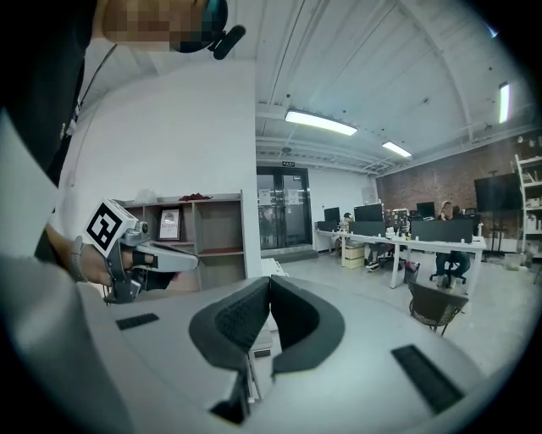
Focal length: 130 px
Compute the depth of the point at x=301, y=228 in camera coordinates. 140.6 inches
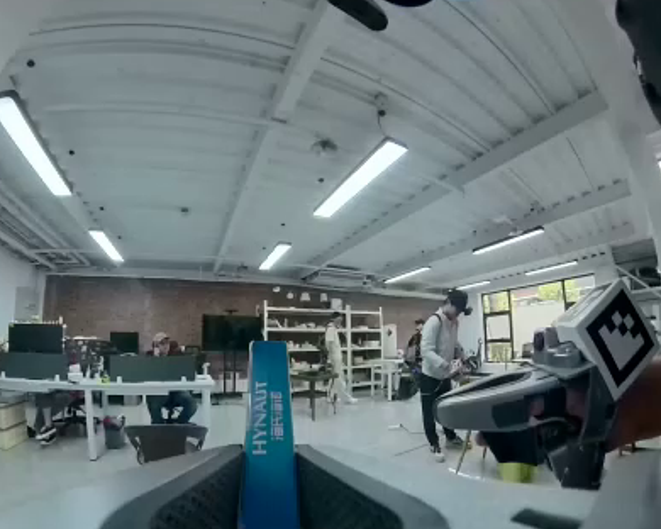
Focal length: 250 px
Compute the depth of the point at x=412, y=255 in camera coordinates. 210.0 inches
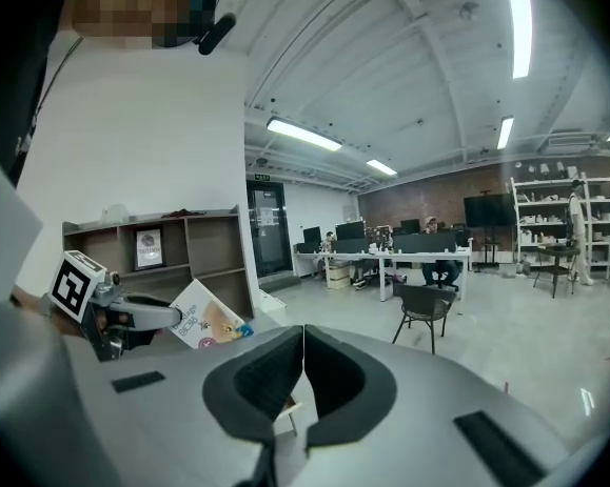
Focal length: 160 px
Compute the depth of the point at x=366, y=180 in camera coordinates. 178.0 inches
